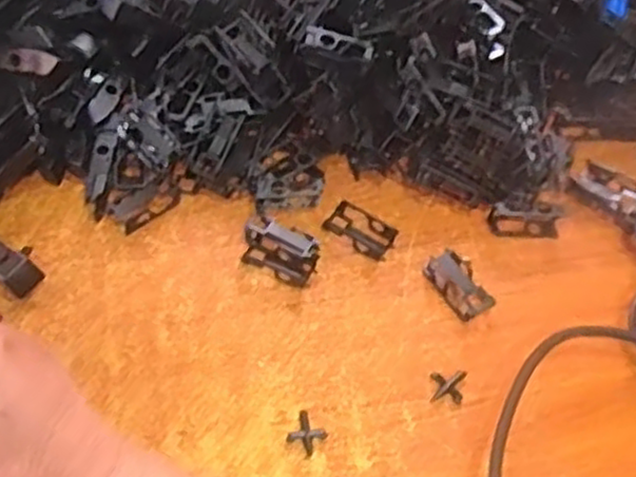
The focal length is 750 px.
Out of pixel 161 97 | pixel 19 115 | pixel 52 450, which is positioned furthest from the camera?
pixel 161 97

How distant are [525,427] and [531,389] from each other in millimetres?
20

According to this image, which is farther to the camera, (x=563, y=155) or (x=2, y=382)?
(x=563, y=155)

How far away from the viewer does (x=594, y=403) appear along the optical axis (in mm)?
381

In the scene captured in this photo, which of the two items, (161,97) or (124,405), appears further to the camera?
(161,97)

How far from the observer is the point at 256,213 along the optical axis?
425mm

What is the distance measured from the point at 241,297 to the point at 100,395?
88 millimetres

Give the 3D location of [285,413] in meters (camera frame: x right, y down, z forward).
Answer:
(-0.016, 0.086, 0.367)

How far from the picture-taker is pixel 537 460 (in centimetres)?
36.2

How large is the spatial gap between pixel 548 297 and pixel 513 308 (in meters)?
0.022

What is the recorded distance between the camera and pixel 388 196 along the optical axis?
1.457 ft

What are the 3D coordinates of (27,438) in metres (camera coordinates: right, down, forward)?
(-0.110, 0.076, 0.278)

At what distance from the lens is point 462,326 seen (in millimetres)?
400

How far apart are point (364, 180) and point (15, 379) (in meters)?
0.234

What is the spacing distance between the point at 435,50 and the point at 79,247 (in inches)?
9.11

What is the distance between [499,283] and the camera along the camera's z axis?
0.418 m

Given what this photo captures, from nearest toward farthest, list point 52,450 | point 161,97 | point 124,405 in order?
point 52,450 → point 124,405 → point 161,97

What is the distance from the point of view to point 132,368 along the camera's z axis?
0.374 metres

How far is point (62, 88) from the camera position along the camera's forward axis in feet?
1.409

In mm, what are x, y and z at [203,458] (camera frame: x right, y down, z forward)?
(-55, 104, 352)

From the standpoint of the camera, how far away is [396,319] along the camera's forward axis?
401 mm

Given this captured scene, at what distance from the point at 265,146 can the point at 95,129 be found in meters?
0.099

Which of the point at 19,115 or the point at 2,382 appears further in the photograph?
the point at 19,115
